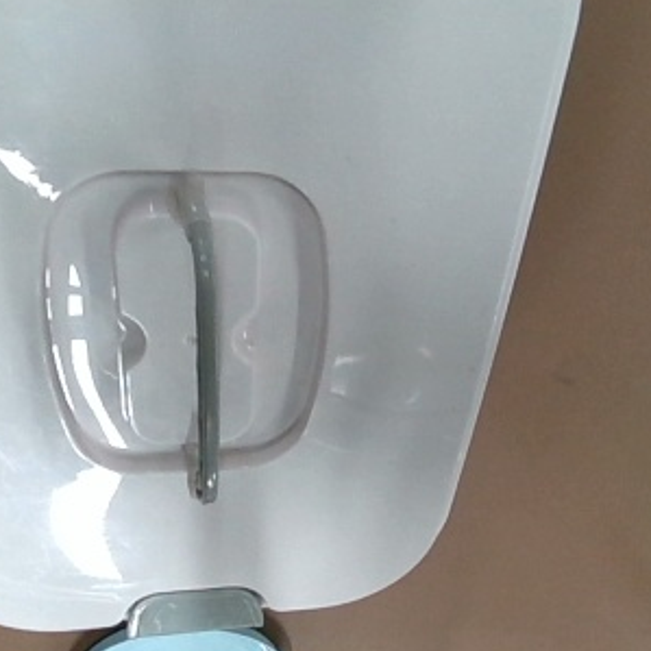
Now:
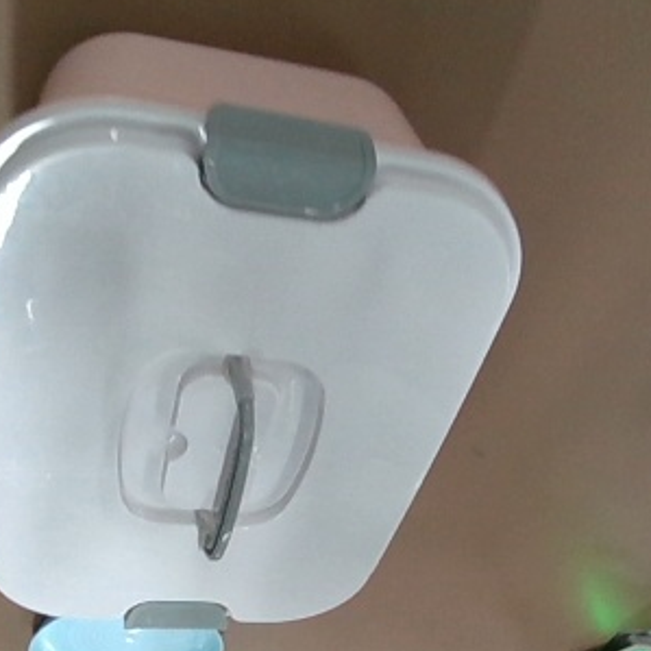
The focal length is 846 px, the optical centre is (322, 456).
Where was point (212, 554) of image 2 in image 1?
[205, 495]
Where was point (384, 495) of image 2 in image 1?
[440, 393]
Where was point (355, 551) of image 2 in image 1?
[416, 488]
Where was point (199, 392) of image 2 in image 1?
[141, 247]
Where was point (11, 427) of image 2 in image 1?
out of view
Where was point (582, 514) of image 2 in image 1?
out of view
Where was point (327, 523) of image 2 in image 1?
[369, 447]
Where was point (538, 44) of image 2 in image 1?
out of view
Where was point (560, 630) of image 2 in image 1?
out of view
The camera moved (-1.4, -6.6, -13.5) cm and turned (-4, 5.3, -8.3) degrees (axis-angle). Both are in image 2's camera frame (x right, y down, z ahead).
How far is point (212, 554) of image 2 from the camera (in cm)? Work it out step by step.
Same point in image 1: (205, 495)
Lens distortion: small
Corrected for the turn = (205, 495) rotated by (4, -5.3, 8.3) degrees = (124, 413)
Disparity in y = 413 - 554 = -141 px
Pixels from centre = 413 - 456 = -43 px
Depth = (focal length · move down - pixels from centre · move ahead) / disparity = (846 · (-6.6) - (-43) · (-13.5)) / (-141) = (-5583.6 - 580.5) / (-141) = -6164.1 / (-141) = 43.7 cm
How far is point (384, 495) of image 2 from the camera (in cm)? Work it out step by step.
Same point in image 1: (440, 393)
Lens distortion: small
Corrected for the turn = (440, 393) rotated by (4, -5.3, 8.3) degrees = (374, 346)
Disparity in y = 346 - 495 = -149 px
Pixels from centre = 346 - 456 = -110 px
Depth = (focal length · move down - pixels from centre · move ahead) / disparity = (846 · (-6.6) - (-110) · (-13.5)) / (-149) = (-5583.6 - 1485) / (-149) = -7068.6 / (-149) = 47.4 cm
